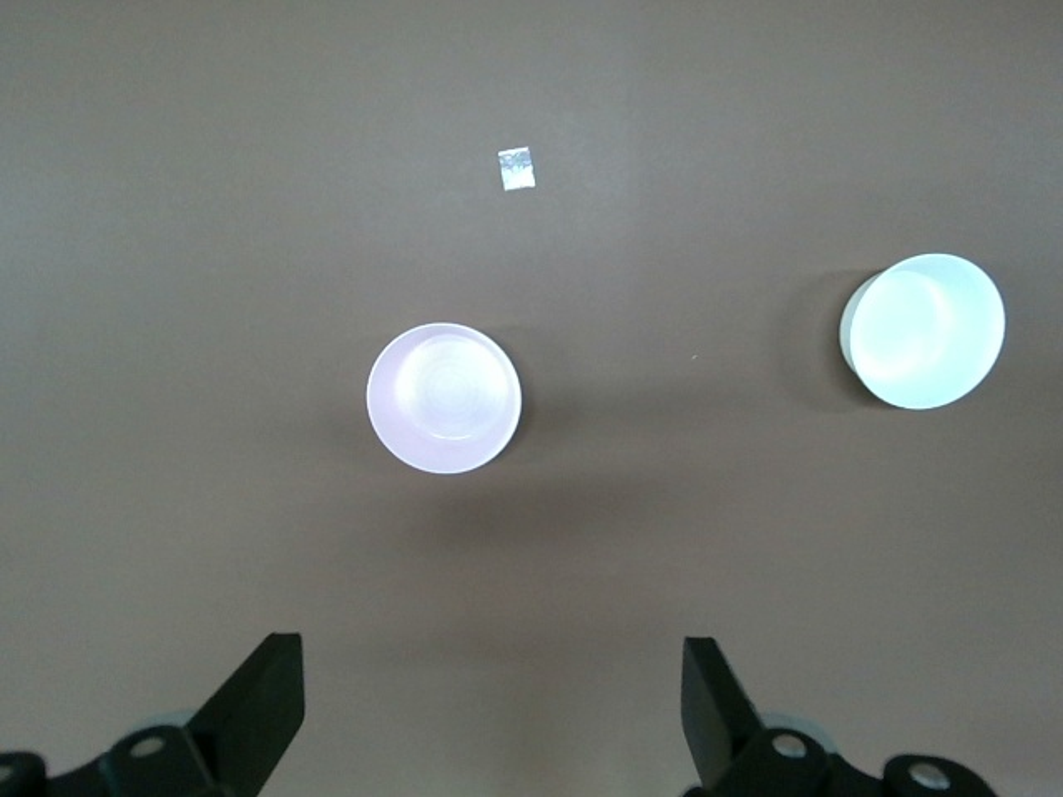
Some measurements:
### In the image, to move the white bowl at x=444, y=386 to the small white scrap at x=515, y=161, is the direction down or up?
up

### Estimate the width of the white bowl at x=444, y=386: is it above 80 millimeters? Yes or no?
yes

